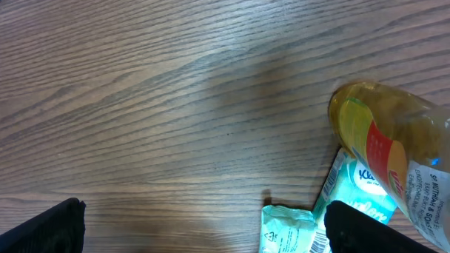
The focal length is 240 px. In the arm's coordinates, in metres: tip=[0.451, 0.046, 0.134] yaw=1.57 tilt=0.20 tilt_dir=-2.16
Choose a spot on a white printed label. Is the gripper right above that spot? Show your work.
White printed label: at (428, 189)
Going straight down, the gripper lands at: (236, 116)
Gap right in the image ≈ 0.080 m
Gap up in the image ≈ 0.012 m (measured parallel to the ground, though from here the point appears below the landing spot)
Image right, in the arm's axes = (cos(yaw), sin(yaw)) = (cos(1.57), sin(1.57)) = (0.001, 1.000)
Image up, in the arm's axes = (-sin(yaw), cos(yaw)) = (-1.000, 0.001)
Move = gap right × image right + gap up × image up = 0.080 × (0.001, 1.000) + 0.012 × (-1.000, 0.001) = (-0.012, 0.080) m
New position = tip + move = (0.451, 0.046) + (-0.012, 0.080) = (0.439, 0.126) m
Length of the move = √((-0.012)² + 0.080²) = 0.081 m
Lined up (within 0.02 m)? 0.081 ≥ 0.02, so no
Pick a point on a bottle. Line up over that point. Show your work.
Bottle: at (389, 125)
Going straight down, the gripper lands at: (236, 116)
Gap right in the image ≈ 0.081 m
Gap up in the image ≈ 0.026 m (measured parallel to the ground, though from here the point appears below the landing spot)
Image right, in the arm's axes = (cos(yaw), sin(yaw)) = (cos(1.57), sin(1.57)) = (0.001, 1.000)
Image up, in the arm's axes = (-sin(yaw), cos(yaw)) = (-1.000, 0.001)
Move = gap right × image right + gap up × image up = 0.081 × (0.001, 1.000) + 0.026 × (-1.000, 0.001) = (-0.026, 0.081) m
New position = tip + move = (0.451, 0.046) + (-0.026, 0.081) = (0.425, 0.127) m
Length of the move = √((-0.026)² + 0.081²) = 0.085 m
Lined up to begin with (within 0.02 m)? 0.085 ≥ 0.02, so no
